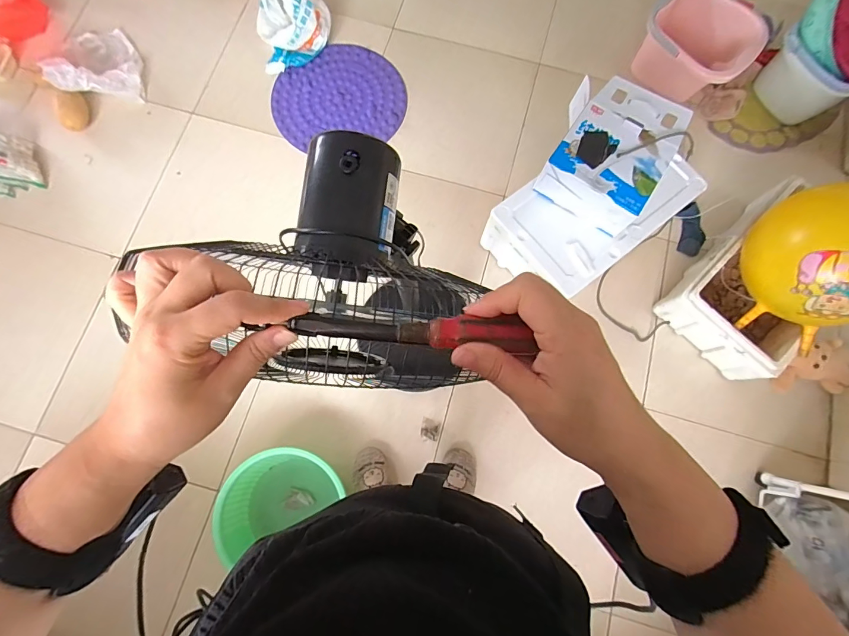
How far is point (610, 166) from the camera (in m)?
1.087
